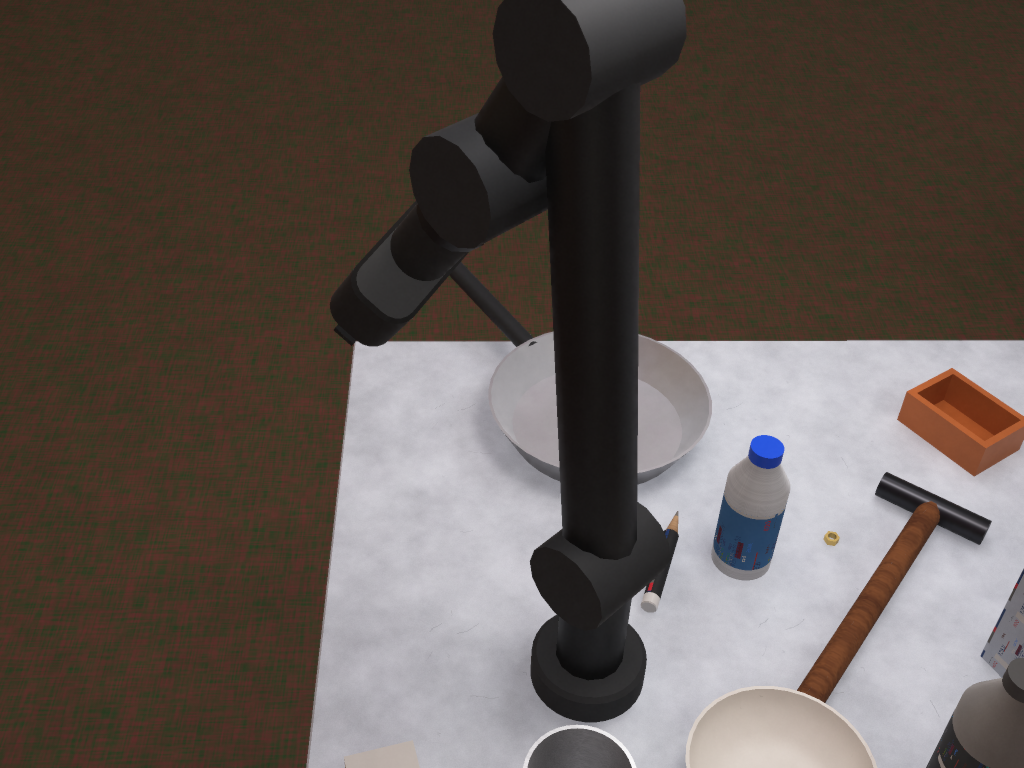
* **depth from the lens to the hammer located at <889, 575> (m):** 1.1
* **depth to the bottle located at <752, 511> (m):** 1.0
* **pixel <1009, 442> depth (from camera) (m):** 1.2
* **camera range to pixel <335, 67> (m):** 3.3
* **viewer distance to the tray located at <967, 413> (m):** 1.3
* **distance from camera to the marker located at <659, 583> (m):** 1.1
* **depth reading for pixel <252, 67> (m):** 3.3
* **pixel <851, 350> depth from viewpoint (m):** 1.4
